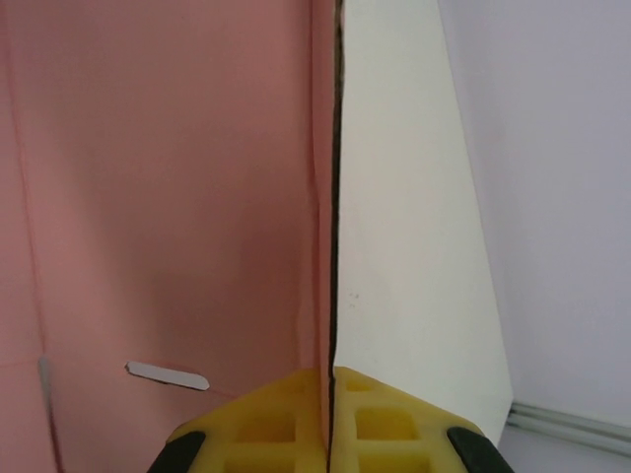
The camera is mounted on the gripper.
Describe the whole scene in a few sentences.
A gripper with yellow fingers is at the bottom of the view, with the edge of a thin panel running up between them. To the left is a pink surface with creases and a small slot, and to the right is a plain white surface. Beyond that is a pale, lilac-tinted background with a light grey strip near the lower right corner.

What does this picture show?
It shows a close-up of yellow gripper fingers on either side of the edge of what looks like a pink and white cardboard box.

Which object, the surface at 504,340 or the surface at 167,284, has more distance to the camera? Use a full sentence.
Given the surface at 504,340 and the surface at 167,284, the farther one from the lens is the surface at 504,340.

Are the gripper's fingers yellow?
Yes, they are yellow.

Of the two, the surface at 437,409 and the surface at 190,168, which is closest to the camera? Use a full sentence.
Comparing the surface at 437,409 and the surface at 190,168, the smaller distance from the camera belongs to the surface at 437,409.

